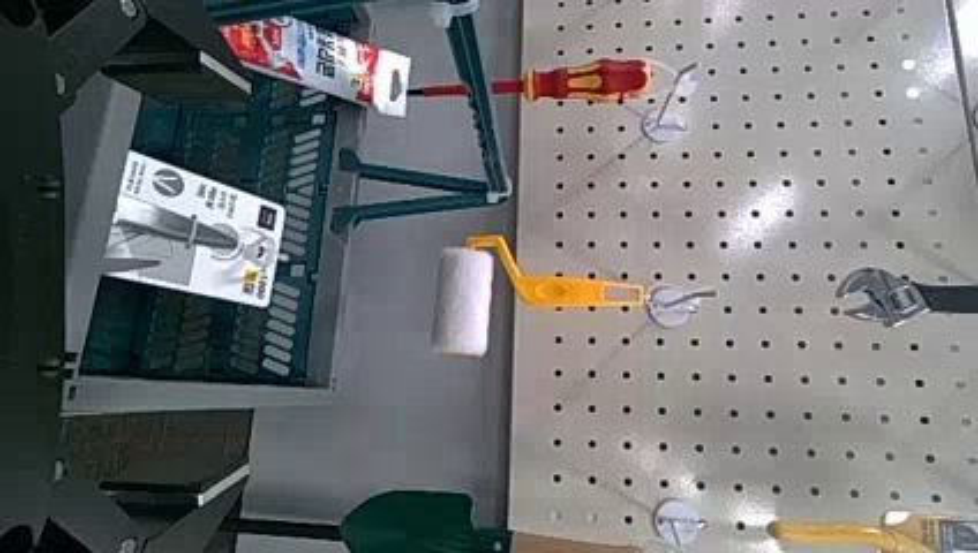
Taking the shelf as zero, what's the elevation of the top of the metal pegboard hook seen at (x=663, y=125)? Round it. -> 5 centimetres.
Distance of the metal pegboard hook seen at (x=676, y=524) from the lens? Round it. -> 39 centimetres.
